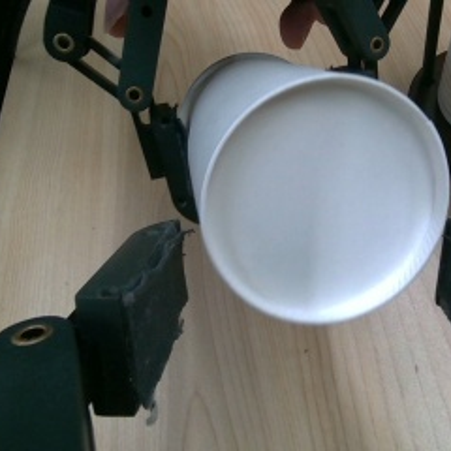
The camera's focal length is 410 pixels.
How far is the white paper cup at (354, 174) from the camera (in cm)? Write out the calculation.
Actual size ≈ 5.2 cm
Edge pixels: (198, 205), (443, 158)
Size in pixels = √((443 - 198)² + (205 - 158)²) = 249 px
Distance from the camera = focal length · actual size / size in pixels = 410 · 5.2 / 249 = 8.6 cm
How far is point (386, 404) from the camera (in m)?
0.165
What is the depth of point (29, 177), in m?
0.255
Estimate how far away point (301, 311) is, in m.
0.103
